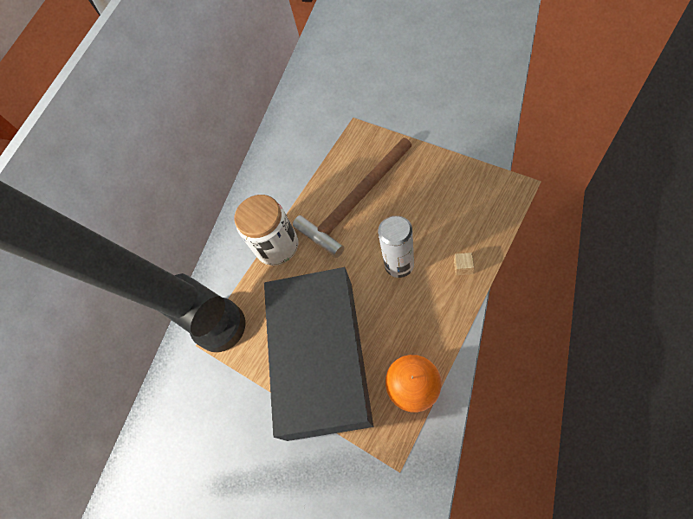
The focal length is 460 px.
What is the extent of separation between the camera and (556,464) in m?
1.365

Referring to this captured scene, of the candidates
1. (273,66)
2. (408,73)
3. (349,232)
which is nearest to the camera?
(349,232)

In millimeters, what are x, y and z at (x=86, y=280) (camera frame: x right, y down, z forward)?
(-290, 24, 508)

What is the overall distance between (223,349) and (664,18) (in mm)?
2410

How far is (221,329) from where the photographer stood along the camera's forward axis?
30.44 inches

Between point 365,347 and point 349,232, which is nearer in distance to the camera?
point 365,347

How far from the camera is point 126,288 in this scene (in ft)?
1.811

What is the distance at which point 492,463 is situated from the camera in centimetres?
139.3

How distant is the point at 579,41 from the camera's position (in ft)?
6.767

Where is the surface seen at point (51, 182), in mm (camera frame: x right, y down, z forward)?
(-468, -122, 723)

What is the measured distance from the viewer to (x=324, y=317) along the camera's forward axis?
0.719 metres

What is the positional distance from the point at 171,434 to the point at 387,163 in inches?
24.51

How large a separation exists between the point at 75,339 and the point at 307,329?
0.449 meters

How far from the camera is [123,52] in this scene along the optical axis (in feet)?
2.654

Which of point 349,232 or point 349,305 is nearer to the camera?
point 349,305

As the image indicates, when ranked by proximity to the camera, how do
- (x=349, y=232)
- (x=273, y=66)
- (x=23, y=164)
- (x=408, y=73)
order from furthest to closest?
(x=273, y=66) → (x=408, y=73) → (x=349, y=232) → (x=23, y=164)

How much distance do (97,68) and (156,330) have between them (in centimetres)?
56.3

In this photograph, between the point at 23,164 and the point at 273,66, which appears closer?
the point at 23,164

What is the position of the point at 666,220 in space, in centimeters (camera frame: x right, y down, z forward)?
(65.6, -8.1, 93.4)

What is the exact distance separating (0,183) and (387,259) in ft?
1.704

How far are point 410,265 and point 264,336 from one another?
0.284 meters

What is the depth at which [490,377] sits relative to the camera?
1.500m

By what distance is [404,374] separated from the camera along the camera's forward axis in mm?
663
